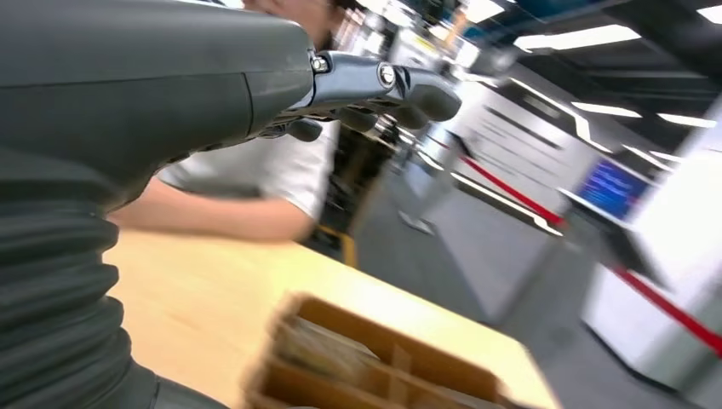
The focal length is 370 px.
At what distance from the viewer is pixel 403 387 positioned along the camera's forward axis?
0.915 ft

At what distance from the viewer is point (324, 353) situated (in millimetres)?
258
